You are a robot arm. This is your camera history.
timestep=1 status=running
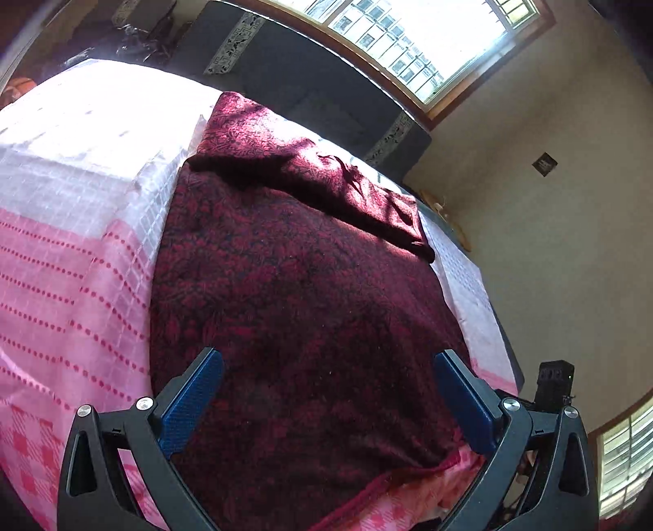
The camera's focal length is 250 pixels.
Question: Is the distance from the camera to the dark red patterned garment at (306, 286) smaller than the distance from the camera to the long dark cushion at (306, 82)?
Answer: Yes

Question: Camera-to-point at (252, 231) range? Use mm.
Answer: 229 millimeters

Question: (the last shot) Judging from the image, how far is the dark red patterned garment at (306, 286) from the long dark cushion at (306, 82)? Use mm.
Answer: 1215 millimeters

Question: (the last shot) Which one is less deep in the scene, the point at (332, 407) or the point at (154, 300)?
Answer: The point at (154, 300)

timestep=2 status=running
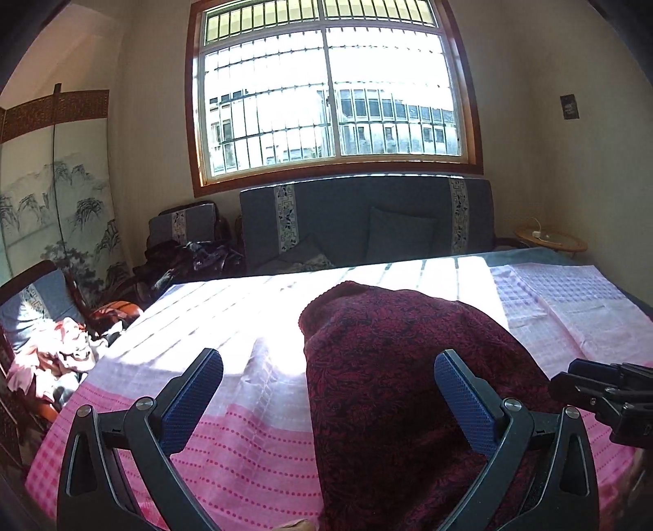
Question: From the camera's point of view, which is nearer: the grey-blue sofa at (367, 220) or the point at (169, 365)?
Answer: The point at (169, 365)

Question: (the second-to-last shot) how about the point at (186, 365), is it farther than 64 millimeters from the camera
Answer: Yes

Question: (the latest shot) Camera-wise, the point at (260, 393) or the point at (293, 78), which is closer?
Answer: The point at (260, 393)

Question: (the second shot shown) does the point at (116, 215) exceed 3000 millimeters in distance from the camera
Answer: No

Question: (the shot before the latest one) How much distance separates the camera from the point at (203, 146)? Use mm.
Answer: 239 millimeters

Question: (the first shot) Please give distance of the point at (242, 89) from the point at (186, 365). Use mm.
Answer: 1266 millimeters

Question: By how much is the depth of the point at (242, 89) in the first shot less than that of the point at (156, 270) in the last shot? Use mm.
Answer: 240 millimeters

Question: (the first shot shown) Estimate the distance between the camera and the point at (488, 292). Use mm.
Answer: 1565 millimeters

